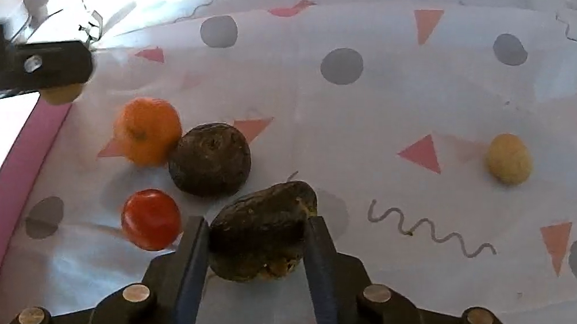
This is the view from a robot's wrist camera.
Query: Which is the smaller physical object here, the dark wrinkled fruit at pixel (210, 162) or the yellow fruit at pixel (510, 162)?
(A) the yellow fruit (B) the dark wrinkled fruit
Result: A
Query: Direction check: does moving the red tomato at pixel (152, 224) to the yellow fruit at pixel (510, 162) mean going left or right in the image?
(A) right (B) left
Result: A
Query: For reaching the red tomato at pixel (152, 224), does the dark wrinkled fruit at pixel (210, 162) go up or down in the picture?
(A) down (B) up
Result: A
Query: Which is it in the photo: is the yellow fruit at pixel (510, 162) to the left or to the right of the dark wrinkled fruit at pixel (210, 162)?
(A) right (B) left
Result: A
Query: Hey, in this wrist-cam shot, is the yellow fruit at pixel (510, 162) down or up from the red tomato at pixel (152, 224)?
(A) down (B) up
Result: B
